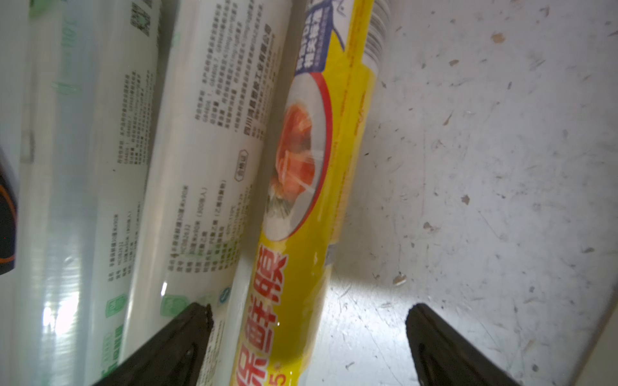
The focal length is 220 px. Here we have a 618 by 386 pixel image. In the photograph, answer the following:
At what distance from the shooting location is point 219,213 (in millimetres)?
94

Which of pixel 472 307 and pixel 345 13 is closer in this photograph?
pixel 345 13

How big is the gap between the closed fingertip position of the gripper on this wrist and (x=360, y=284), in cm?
4.5

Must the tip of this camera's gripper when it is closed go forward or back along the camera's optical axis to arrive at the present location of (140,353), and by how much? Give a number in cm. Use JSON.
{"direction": "back", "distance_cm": 2.9}

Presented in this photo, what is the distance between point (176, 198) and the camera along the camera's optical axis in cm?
9.0

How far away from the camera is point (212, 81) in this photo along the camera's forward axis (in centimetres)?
8.6

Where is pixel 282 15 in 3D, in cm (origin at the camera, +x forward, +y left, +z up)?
(9.3, 1.1, 7.1)

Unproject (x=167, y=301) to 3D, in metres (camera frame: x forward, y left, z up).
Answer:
(0.094, 0.061, -0.044)

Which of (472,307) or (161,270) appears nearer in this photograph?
(161,270)

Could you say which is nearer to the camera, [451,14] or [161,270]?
[161,270]

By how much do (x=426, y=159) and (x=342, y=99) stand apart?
6.4 centimetres

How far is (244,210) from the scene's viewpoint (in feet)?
0.34

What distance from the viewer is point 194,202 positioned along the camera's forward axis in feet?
0.30

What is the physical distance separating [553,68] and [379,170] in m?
0.10

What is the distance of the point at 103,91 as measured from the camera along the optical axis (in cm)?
10.3

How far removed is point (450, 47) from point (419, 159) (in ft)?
0.19

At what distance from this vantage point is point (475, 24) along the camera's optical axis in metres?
0.11

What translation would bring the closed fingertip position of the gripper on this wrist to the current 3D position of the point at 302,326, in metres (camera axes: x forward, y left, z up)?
(0.002, 0.003, -0.006)

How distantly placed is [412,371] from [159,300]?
0.466 feet

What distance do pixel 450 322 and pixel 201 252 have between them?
0.14 metres

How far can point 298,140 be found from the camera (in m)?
0.09

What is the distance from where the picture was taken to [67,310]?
0.11 meters

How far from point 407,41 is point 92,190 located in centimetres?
17.9

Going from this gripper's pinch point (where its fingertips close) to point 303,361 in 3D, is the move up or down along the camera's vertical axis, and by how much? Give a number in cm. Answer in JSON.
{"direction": "down", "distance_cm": 2.5}

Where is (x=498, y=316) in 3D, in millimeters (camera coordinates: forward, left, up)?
(120, -106, -65)
